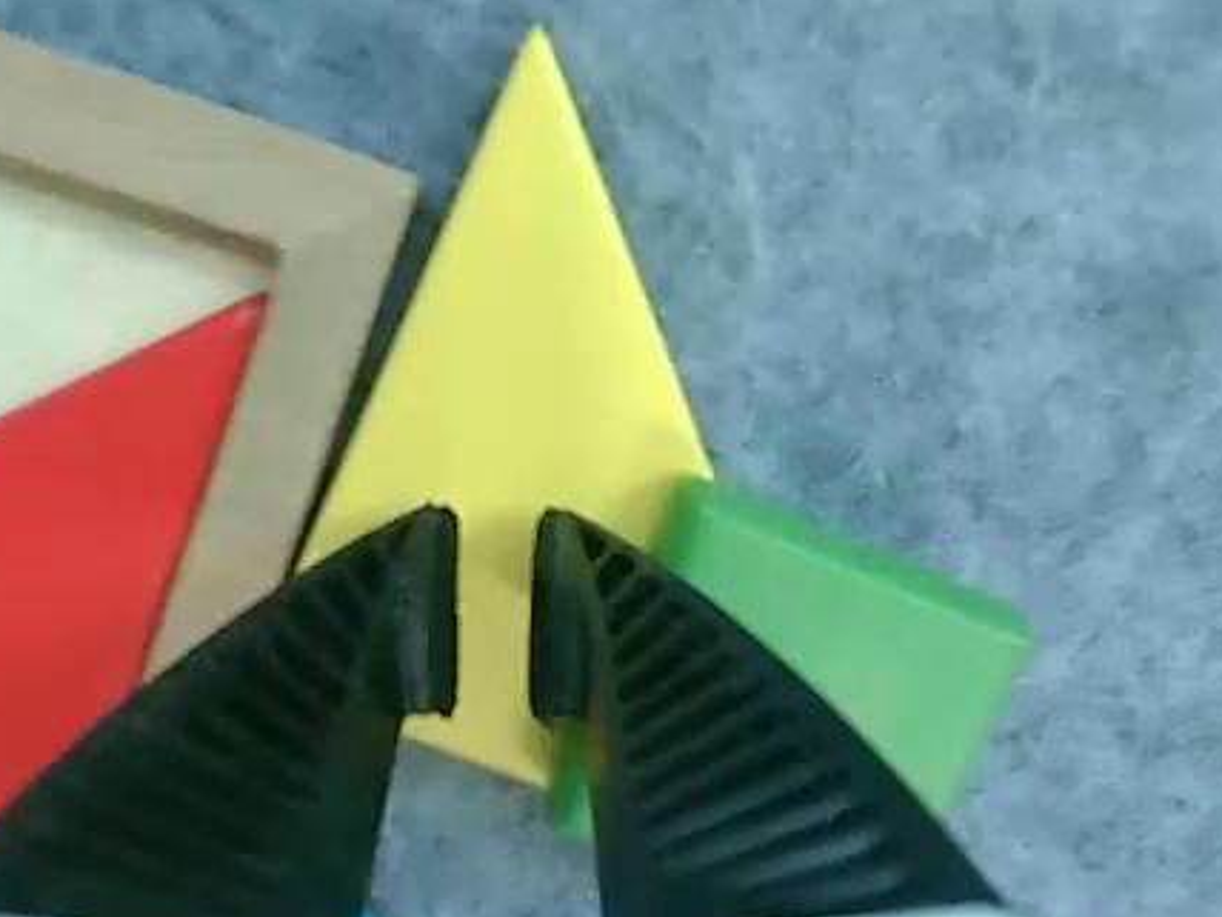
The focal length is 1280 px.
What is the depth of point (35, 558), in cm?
12.0
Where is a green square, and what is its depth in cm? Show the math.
Location: (917, 655)
Endpoints: (657, 554), (993, 718)
Size in pixels = sqrt((993 - 657)^2 + (718 - 554)^2) = 374 px
Physical size ≈ 3.4 cm
Distance from the camera = focal length * physical size / size in pixels = 1280 * 3.4 / 374 = 11.6 cm
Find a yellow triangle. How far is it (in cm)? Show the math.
Location: (529, 392)
Endpoints: (393, 348), (684, 474)
Size in pixels = sqrt((684 - 393)^2 + (474 - 348)^2) = 317 px
Physical size ≈ 3.0 cm
Distance from the camera = focal length * physical size / size in pixels = 1280 * 3.0 / 317 = 12.1 cm
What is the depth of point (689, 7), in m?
0.122
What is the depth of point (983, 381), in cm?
12.8
